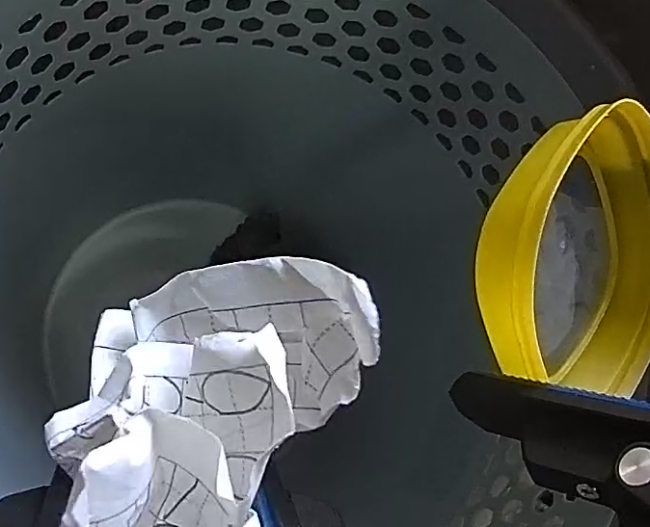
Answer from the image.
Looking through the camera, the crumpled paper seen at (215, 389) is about 8.0 centimetres away.
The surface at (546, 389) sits 10.6 centimetres from the camera.
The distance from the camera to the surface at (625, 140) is 13.7 centimetres.
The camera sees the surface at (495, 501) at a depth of 21.3 centimetres.
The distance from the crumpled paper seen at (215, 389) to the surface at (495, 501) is 17.4 centimetres.
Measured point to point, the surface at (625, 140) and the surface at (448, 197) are 12.4 centimetres apart.
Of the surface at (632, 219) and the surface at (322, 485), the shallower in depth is the surface at (632, 219).
